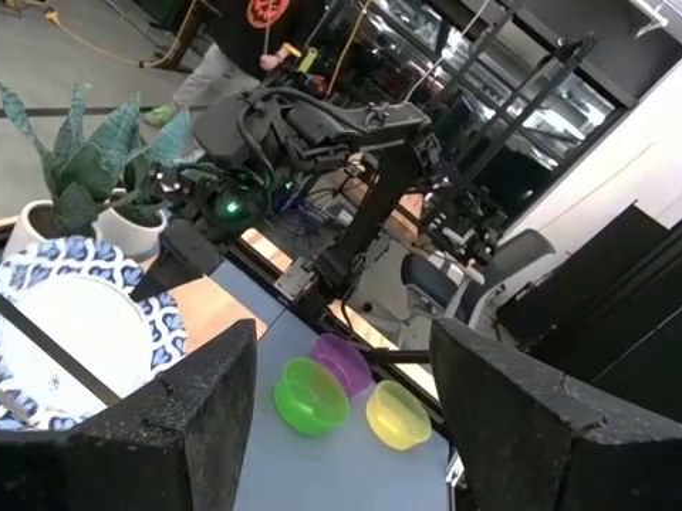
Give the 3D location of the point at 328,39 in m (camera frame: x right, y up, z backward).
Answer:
(-0.123, 2.076, -4.418)

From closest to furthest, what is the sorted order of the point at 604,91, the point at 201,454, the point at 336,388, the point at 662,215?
the point at 201,454, the point at 336,388, the point at 662,215, the point at 604,91

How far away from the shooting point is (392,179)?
726 mm

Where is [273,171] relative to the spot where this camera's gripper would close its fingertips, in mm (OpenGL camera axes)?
(-67, 102, -334)

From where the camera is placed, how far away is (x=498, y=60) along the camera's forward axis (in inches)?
179.94

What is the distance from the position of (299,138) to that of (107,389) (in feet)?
0.960

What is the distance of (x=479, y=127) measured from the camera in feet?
14.367

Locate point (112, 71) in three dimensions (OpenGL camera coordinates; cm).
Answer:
(-181.5, 146.6, -351.4)

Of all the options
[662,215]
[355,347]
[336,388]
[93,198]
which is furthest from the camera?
[662,215]

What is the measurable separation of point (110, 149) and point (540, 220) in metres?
5.097

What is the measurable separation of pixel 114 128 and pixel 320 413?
47.2 centimetres

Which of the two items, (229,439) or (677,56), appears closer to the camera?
(229,439)

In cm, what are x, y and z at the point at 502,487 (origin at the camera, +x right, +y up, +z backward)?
(2.7, -3.8, -7.8)

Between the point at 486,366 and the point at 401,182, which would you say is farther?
the point at 401,182

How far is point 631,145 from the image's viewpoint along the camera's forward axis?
4617mm

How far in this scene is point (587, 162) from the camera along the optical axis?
4.832 meters

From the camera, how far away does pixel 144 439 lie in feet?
0.175

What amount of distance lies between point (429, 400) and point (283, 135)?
69.0cm

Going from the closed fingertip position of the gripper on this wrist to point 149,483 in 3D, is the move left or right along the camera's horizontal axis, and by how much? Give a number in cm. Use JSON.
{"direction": "left", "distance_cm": 2.1}

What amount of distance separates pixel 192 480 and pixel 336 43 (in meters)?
4.829

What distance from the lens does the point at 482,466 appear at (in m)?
0.084

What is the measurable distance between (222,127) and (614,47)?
5.591 m

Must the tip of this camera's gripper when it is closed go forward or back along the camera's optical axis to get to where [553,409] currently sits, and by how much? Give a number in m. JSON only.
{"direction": "back", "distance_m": 0.044}

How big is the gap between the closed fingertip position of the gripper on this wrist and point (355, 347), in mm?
799

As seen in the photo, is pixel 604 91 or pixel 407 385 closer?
pixel 407 385

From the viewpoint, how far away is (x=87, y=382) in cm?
29.2

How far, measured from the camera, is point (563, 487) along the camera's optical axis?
0.207 ft
